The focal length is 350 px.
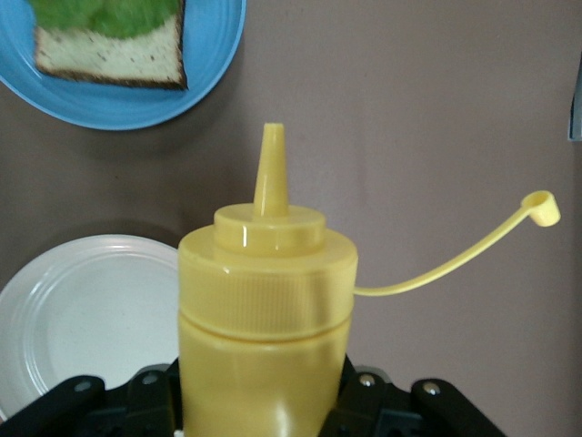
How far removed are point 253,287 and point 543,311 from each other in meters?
0.383

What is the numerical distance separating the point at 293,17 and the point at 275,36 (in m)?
0.022

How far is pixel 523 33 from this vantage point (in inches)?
12.49

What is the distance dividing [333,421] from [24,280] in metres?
0.282

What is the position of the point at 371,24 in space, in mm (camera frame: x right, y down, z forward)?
(67, -168, 299)

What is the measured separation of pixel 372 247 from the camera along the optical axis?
32.3cm

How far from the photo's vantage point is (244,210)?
0.125 meters

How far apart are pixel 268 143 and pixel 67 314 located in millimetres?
218

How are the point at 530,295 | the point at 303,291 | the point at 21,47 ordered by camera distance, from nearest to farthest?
the point at 303,291
the point at 21,47
the point at 530,295

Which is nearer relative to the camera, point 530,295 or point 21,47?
point 21,47

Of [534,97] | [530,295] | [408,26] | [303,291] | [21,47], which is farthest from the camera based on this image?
[530,295]

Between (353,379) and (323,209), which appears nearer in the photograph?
(353,379)

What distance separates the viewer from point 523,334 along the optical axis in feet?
1.169

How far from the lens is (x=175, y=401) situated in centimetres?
11.0

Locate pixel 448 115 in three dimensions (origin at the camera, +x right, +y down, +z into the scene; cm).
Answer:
(14.1, -9.5, 31.8)

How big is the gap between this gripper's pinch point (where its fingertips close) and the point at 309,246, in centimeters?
5.8

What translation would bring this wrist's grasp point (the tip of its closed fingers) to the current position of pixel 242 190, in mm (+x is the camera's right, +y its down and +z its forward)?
(-33, -85, 137)

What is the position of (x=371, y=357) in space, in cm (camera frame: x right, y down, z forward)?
(7.5, 13.2, 33.7)

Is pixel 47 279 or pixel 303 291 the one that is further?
pixel 47 279

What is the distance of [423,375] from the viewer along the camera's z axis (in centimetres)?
34.7

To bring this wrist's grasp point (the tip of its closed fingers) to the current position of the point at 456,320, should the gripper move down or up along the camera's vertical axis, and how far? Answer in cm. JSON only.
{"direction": "down", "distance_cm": 3.8}

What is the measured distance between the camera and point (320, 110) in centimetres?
30.2

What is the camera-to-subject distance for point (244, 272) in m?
0.091

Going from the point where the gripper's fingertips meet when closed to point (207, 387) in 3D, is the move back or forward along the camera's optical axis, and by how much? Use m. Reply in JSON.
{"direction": "back", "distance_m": 0.063}

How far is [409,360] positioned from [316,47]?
30.2cm

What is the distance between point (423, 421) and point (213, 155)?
249 millimetres

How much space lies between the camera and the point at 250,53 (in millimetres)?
289
